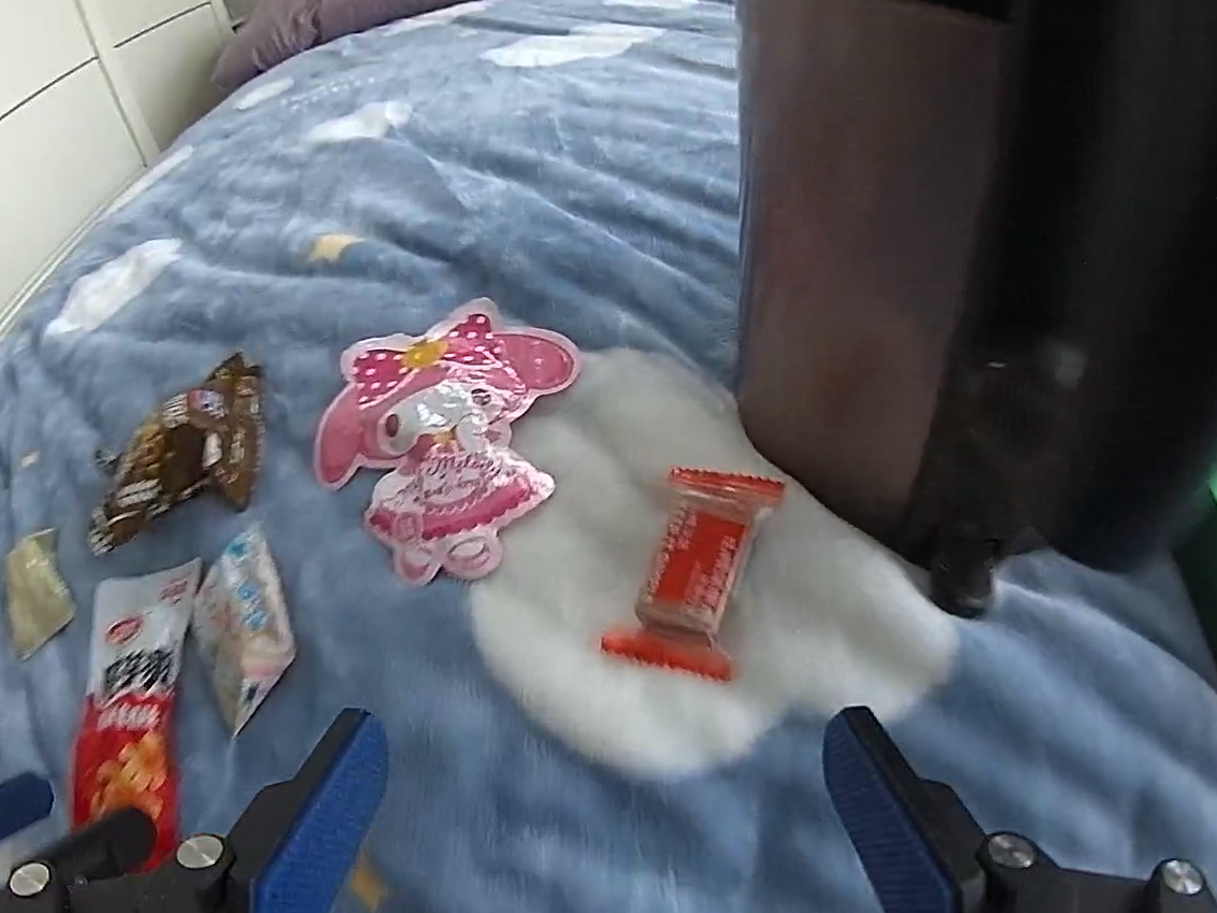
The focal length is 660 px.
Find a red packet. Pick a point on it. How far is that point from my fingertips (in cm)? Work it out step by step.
Where the fingertips would meet: at (610, 720), depth ≈ 12.9 cm
Red packet: at (681, 605), depth ≈ 17.3 cm
Forward = object depth − fingertip depth = 17.3 − 12.9 = 4.4 cm
Right of the fingertips ≈ 1.9 cm
Down from the fingertips ≈ -1.9 cm
Straight-line distance = √(forward² + right² + down²) = √(4.4² + 1.9² + (-1.9)²) = 5.2 cm
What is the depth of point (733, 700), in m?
0.166
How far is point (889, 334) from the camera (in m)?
0.141
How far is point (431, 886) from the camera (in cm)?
14.9
